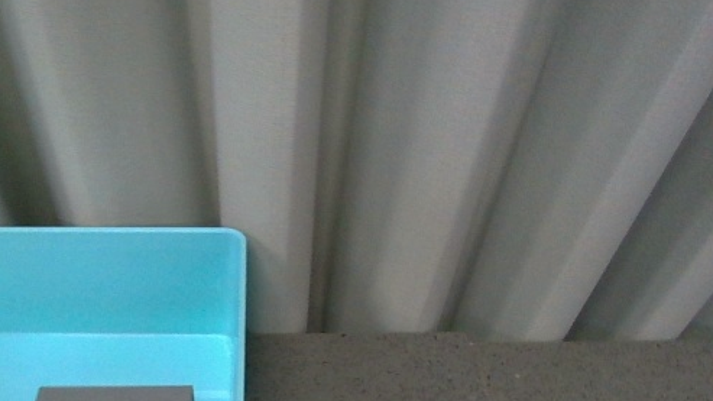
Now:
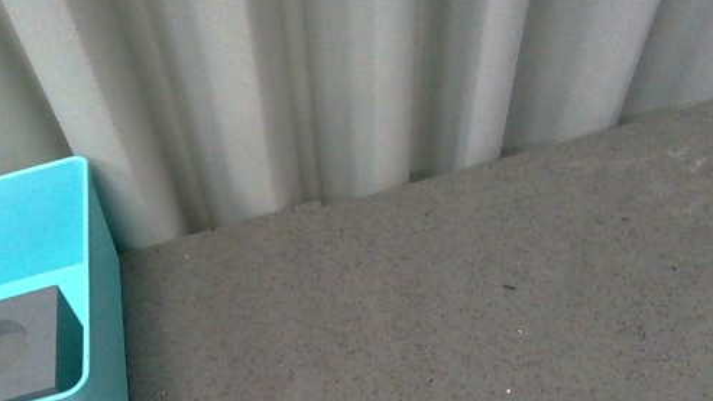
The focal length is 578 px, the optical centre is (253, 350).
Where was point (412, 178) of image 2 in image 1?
[569, 336]
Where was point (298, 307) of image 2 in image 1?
out of view
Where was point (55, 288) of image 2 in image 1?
[189, 390]
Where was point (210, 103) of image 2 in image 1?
[393, 209]
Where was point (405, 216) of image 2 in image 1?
[562, 381]
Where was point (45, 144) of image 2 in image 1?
[196, 202]
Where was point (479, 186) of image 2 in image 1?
[647, 367]
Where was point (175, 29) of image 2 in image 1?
[389, 127]
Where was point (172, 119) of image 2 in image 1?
[342, 212]
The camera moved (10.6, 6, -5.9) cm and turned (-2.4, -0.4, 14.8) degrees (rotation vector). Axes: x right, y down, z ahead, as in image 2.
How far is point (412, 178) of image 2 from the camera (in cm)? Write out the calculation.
Match in image 1: (569, 336)
Lens distortion: small
With the camera's turn undone = (569, 336) rotated by (2.4, 0.4, -14.8) degrees = (558, 230)
Parallax in x = 558 - 412 = 146 px
Pixels from centre = 558 - 253 = 305 px
Depth = (focal length * move right - pixels from centre * move ahead) / parallax = (578 * 10.6 - 305 * (-5.9)) / 146 = (6126.8 - (-1799.5)) / 146 = 7926.3 / 146 = 54.3 cm
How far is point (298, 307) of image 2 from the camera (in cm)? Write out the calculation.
Match in image 1: out of view, so can't triangulate
Depth ≈ 45.4 cm
